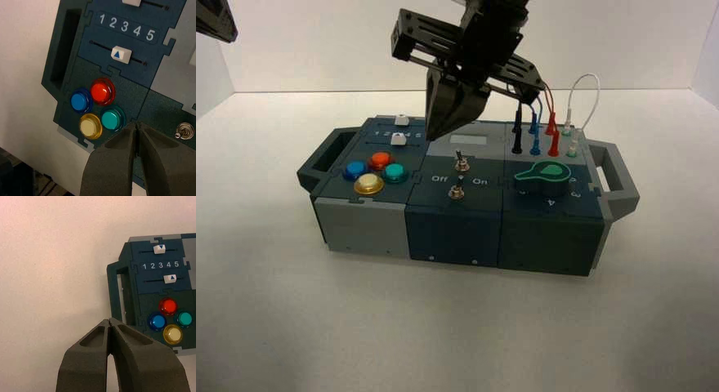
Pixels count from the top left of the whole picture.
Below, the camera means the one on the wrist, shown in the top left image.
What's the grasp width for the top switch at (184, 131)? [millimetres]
17

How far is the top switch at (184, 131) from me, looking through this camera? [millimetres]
169

